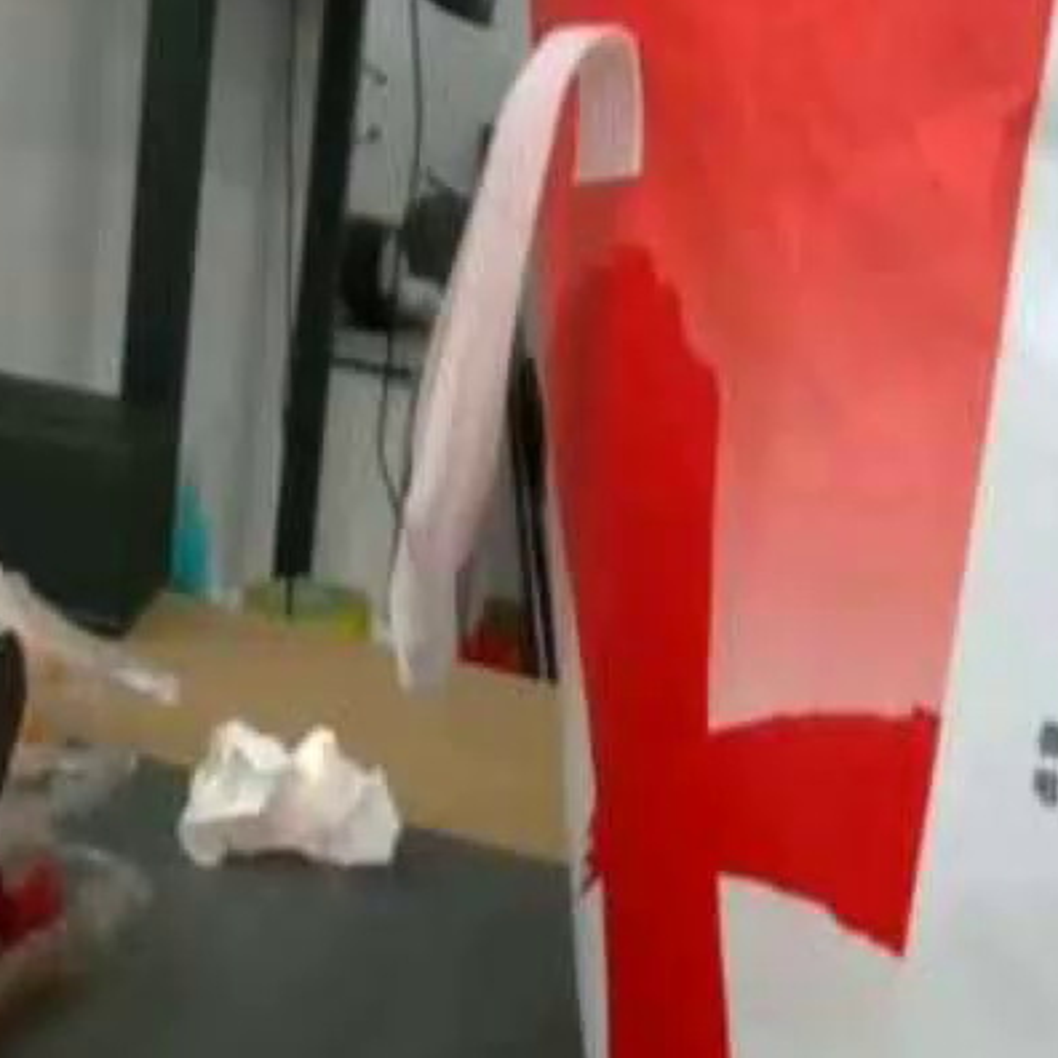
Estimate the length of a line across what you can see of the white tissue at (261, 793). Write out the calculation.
True size: about 8.7 cm
Edge pixels: (191, 793), (388, 793)
Size in the image = 388 - 191 = 197 px
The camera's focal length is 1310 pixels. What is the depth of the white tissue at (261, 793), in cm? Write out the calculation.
Distance from the camera = focal length * true size / size in the image = 1310 * 8.7 / 197 = 57.9 cm
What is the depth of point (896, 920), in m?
0.227
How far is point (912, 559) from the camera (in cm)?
22.4
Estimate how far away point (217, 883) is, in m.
0.534
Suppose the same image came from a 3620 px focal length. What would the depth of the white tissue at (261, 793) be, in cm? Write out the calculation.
Distance from the camera = focal length * true size / size in the image = 3620 * 8.7 / 197 = 159.9 cm
